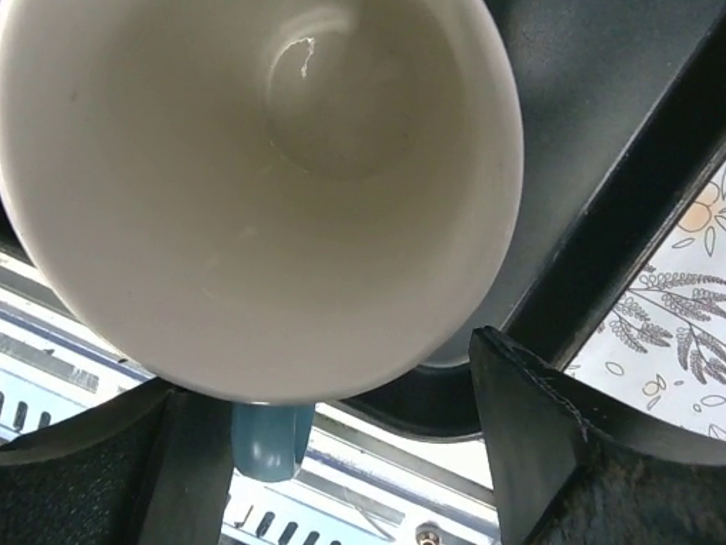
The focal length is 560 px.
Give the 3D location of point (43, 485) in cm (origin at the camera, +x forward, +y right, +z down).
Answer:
(5.5, -3.1, 2.1)

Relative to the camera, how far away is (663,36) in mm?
158

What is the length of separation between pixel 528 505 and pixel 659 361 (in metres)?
0.13

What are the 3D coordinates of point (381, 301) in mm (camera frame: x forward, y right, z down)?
(102, 3, 5)

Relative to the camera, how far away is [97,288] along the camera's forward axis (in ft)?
0.30

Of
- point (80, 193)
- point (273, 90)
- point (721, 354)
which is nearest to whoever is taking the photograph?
point (80, 193)

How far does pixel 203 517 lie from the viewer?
0.345 feet

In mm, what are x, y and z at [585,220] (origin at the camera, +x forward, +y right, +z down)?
(181, 73, -17)

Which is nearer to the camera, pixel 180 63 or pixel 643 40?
pixel 180 63

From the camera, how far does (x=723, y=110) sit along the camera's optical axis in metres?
0.15

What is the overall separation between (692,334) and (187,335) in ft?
0.58

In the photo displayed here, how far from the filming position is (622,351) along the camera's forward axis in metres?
0.20

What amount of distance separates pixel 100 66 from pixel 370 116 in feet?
0.26

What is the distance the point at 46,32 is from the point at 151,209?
0.04 meters

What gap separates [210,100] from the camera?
131 millimetres

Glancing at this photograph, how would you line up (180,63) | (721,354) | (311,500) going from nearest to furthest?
1. (180,63)
2. (721,354)
3. (311,500)

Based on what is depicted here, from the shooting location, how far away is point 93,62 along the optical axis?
0.09 meters

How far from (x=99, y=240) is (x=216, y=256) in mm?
23

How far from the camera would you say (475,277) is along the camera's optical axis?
0.293 ft

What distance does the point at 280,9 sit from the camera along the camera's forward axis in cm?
13.7

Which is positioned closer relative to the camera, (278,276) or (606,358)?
(278,276)

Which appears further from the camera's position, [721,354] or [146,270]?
[721,354]

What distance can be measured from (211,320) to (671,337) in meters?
0.17
